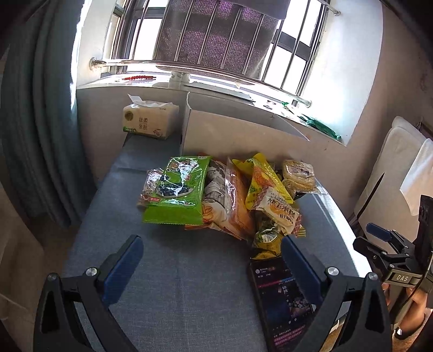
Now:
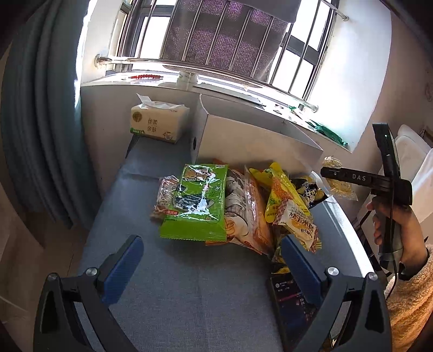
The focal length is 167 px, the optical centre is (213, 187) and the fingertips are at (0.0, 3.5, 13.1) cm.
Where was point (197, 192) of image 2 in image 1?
[179, 181]
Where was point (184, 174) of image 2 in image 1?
[169, 165]
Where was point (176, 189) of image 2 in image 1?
[160, 179]
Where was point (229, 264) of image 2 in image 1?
[210, 250]
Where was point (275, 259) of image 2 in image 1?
[254, 244]
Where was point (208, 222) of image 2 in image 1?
[186, 206]
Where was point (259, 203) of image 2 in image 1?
[240, 191]
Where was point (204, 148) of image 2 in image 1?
[189, 142]
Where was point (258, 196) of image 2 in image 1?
[239, 184]
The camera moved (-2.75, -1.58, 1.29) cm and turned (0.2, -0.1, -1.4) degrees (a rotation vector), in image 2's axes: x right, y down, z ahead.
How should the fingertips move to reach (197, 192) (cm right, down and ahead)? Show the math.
Match in image 1: (179, 181)
Lens distortion: small
Corrected for the turn = (179, 181) rotated by (-0.2, 0.1, 1.4) degrees = (179, 181)
Parallax in x = 179 - 197 = -18 px
Pixels from centre = 179 - 213 = -34 px
Depth = (focal length * move right - pixels from centre * move ahead) / parallax = (167 * (-2.75) - (-34) * 1.29) / (-18) = (-459.25 - (-43.86)) / (-18) = -415.39 / (-18) = 23.1 cm
Right of the camera = (x - centre x) * depth / focal length = (197 - 213) * 23.1 / 167 = -2.2 cm
Down from the camera = (y - centre y) * depth / focal length = (192 - 187) * 23.1 / 167 = 0.7 cm
Offset = (right, down, depth) - fingertips = (-2.2, 0.7, 23.1) - (0.0, 3.5, 13.1) = (-2.2, -2.8, 10.0) cm
Between the fingers? no
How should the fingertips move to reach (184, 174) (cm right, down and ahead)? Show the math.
Match in image 1: (169, 165)
Lens distortion: too large to triangulate
Depth by eye: about 25.5 cm
Right of the camera = (x - centre x) * depth / focal length = (184 - 213) * 25.5 / 167 = -4.4 cm
Down from the camera = (y - centre y) * depth / focal length = (174 - 187) * 25.5 / 167 = -2.0 cm
Offset = (right, down, depth) - fingertips = (-4.4, -2.0, 25.5) - (0.0, 3.5, 13.1) = (-4.4, -5.5, 12.4) cm
Between the fingers? no
